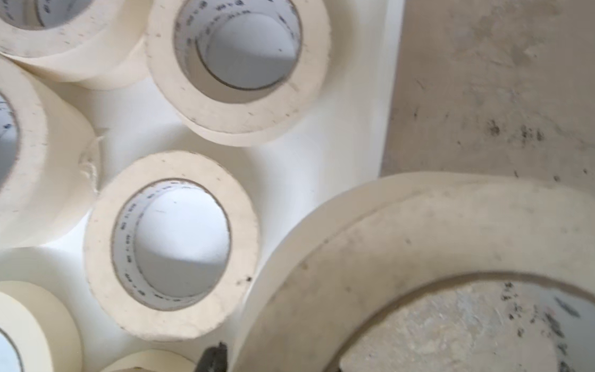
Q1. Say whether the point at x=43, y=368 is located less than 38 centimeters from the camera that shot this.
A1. yes

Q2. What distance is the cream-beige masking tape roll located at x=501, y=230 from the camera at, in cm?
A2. about 7.2 centimeters

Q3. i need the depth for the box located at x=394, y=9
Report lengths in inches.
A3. about 8.2 inches

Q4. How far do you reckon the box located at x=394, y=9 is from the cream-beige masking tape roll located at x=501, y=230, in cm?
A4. about 17.1 centimeters

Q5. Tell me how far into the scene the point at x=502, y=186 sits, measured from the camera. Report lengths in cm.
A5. about 7.1 centimeters

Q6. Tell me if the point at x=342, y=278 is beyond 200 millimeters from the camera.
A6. no

